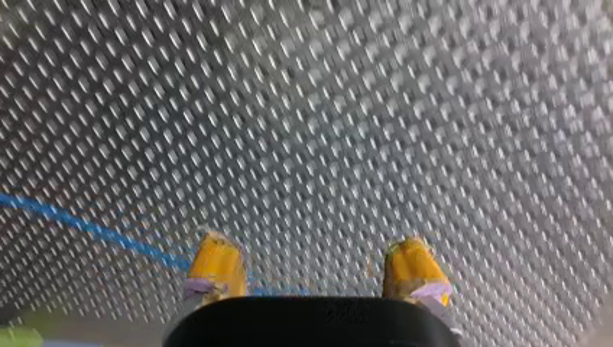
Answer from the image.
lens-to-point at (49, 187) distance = 41.1 centimetres
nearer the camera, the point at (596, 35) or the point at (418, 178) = the point at (596, 35)
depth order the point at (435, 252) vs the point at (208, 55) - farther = the point at (435, 252)
